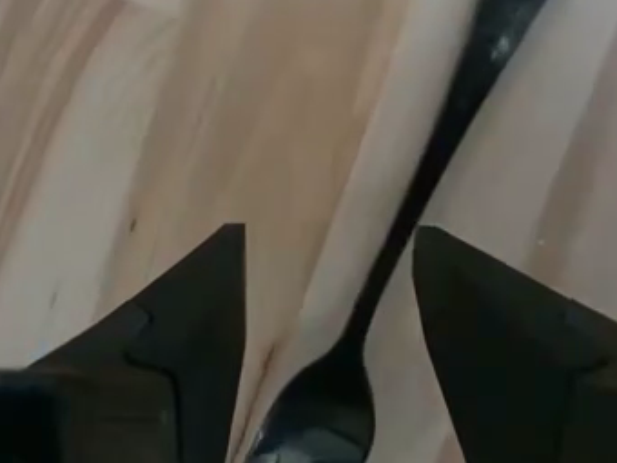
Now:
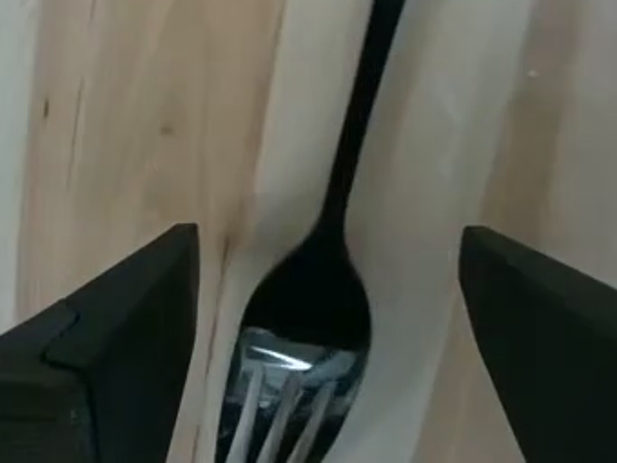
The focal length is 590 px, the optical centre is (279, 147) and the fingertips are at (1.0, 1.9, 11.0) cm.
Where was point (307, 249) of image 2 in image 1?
[331, 360]
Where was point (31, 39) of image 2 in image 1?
[132, 166]
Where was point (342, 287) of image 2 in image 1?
[354, 392]
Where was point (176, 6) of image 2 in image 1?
[263, 153]
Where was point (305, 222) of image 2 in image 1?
[333, 337]
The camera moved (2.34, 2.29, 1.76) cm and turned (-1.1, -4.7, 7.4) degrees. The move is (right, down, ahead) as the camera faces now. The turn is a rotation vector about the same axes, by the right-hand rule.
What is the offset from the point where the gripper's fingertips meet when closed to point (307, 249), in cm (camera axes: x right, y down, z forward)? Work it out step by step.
In image 1: (331, 360)
Lens distortion: small
Corrected for the turn = (331, 360) rotated by (1.1, 4.7, -7.4) degrees = (406, 338)
Parallax in x = 406 - 307 = 99 px
Pixels from centre = 406 - 279 = 127 px
Depth = (focal length * move right - pixels from centre * move ahead) / parallax = (590 * 2.34 - 127 * 1.76) / 99 = (1380.6 - 223.52) / 99 = 1157.08 / 99 = 11.7 cm
Right of the camera = (x - centre x) * depth / focal length = (307 - 279) * 11.7 / 590 = 0.6 cm
Down from the camera = (y - centre y) * depth / focal length = (249 - 147) * 11.7 / 590 = 2.0 cm
From the fingertips = (right, down, depth) - fingertips = (0.6, 2.0, 11.7) - (1.0, 1.9, 11.0) = (-0.4, 0.1, 0.7) cm
Between the fingers? maybe
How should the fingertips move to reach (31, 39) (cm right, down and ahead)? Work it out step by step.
In image 1: (132, 166)
Lens distortion: small
Corrected for the turn = (132, 166) rotated by (1.1, 4.7, -7.4) degrees = (185, 170)
Parallax in x = 185 - 31 = 154 px
Pixels from centre = 185 - 279 = -94 px
Depth = (focal length * move right - pixels from centre * move ahead) / parallax = (590 * 2.34 - (-94) * 1.76) / 154 = (1380.6 - (-165.44)) / 154 = 1546.04 / 154 = 10.0 cm
Right of the camera = (x - centre x) * depth / focal length = (31 - 279) * 10.0 / 590 = -4.2 cm
Down from the camera = (y - centre y) * depth / focal length = (39 - 147) * 10.0 / 590 = -1.8 cm
From the fingertips = (right, down, depth) - fingertips = (-4.2, -1.8, 10.0) - (1.0, 1.9, 11.0) = (-5.2, -3.7, -1.0) cm
Between the fingers? no
